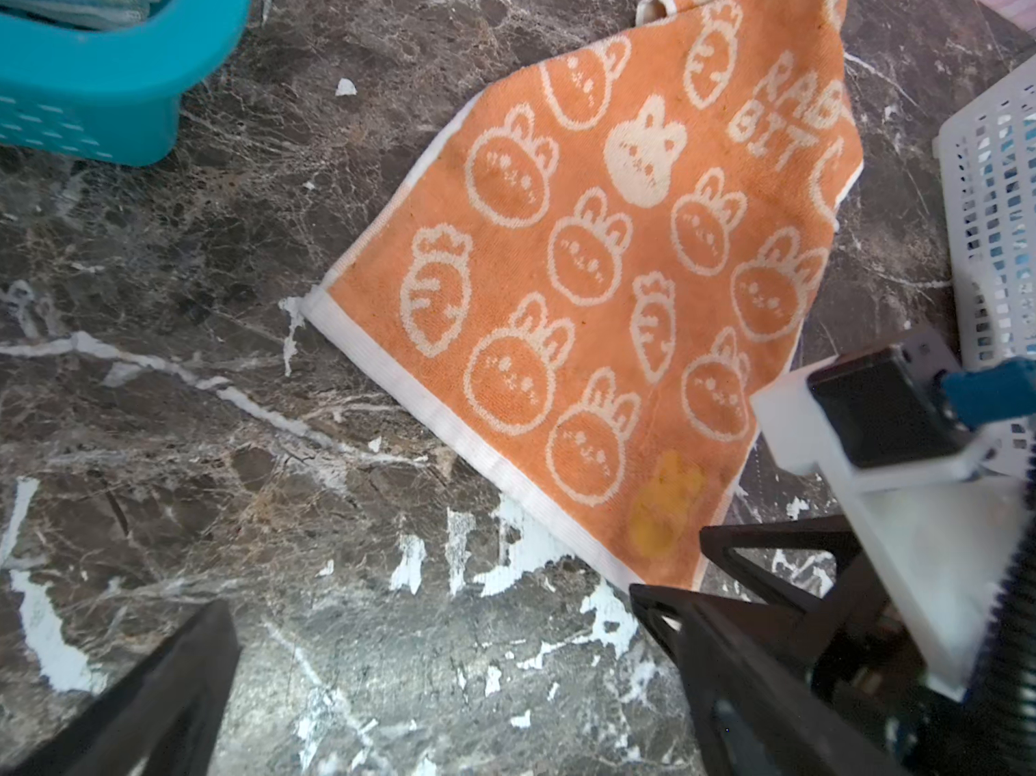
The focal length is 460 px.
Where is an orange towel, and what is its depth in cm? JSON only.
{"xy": [572, 293], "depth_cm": 25.5}
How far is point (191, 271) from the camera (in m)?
0.19
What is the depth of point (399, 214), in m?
0.23
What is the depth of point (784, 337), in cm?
30.0
